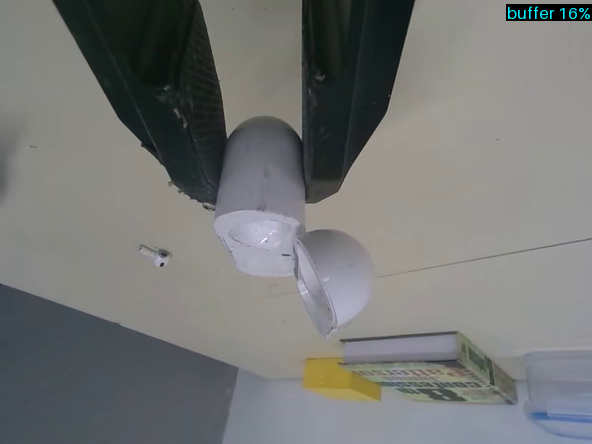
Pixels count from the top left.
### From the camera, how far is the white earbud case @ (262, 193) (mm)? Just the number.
74

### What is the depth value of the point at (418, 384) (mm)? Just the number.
507

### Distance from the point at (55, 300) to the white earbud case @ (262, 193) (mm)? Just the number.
633

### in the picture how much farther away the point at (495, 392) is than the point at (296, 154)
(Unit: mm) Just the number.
400

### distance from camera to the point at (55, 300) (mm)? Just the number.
571

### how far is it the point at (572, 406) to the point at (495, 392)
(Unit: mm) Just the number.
111

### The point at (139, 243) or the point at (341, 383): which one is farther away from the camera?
point at (341, 383)

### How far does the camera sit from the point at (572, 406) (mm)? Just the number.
380

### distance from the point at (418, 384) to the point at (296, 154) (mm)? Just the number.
521

